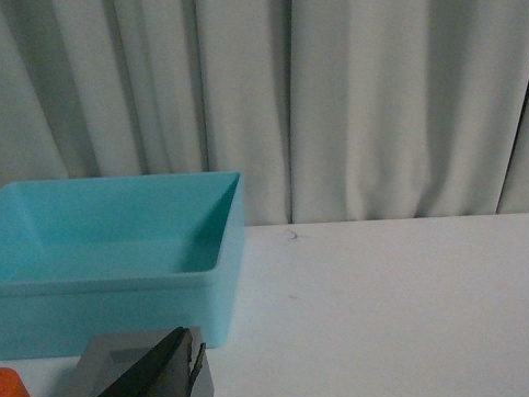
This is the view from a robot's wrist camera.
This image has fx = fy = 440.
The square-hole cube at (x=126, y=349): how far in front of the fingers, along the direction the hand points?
About 181 millimeters.
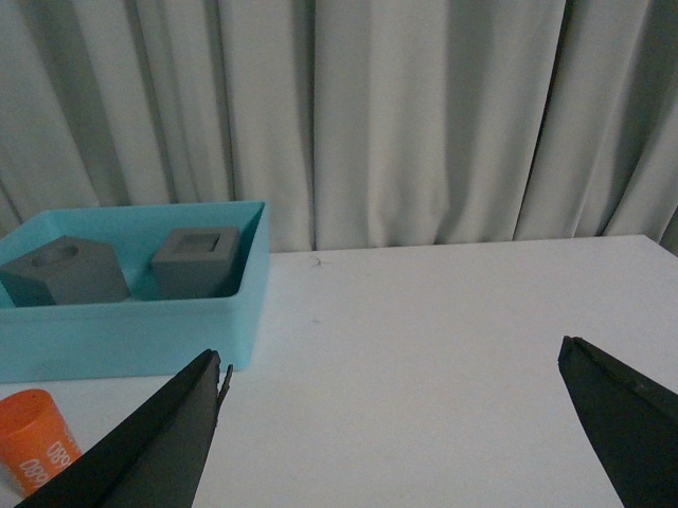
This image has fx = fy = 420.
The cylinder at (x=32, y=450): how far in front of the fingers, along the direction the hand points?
About 123 millimeters.
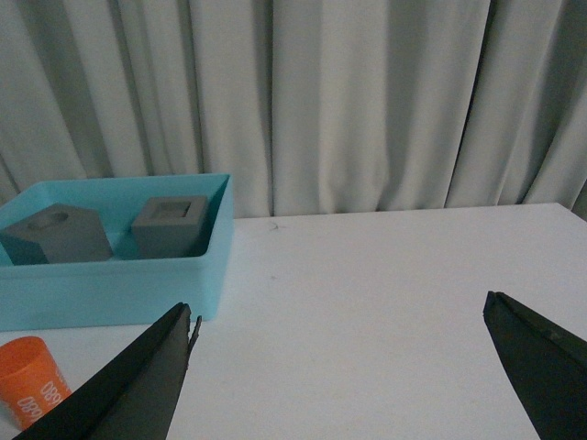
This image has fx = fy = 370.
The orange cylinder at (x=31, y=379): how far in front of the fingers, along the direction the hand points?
About 126 millimeters.
